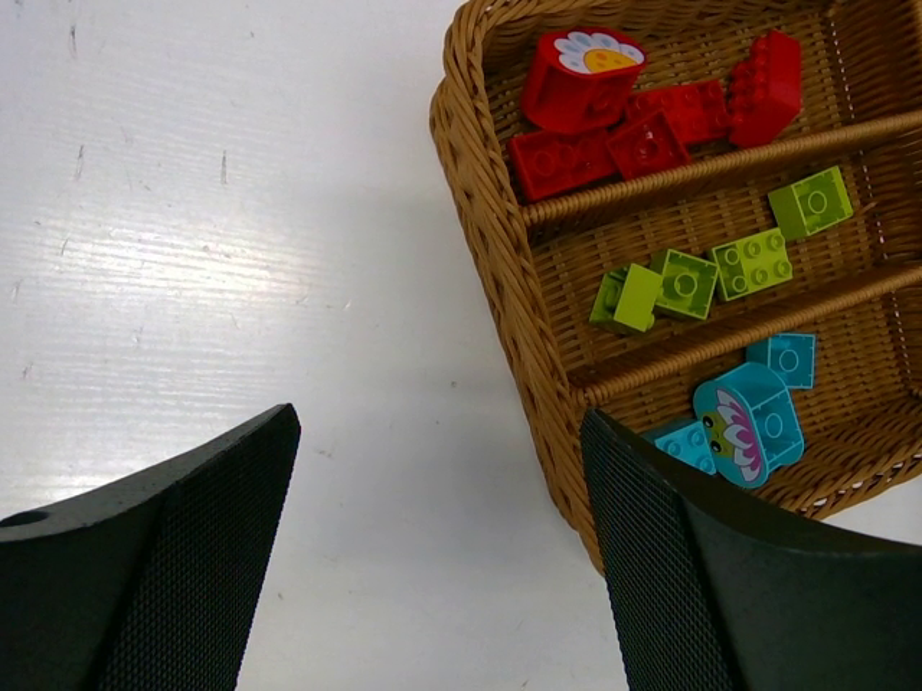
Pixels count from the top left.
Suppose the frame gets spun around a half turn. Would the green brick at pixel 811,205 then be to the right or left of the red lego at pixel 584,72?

left

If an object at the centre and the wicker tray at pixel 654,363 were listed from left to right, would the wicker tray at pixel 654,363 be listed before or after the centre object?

after

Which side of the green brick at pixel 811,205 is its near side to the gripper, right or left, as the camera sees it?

left

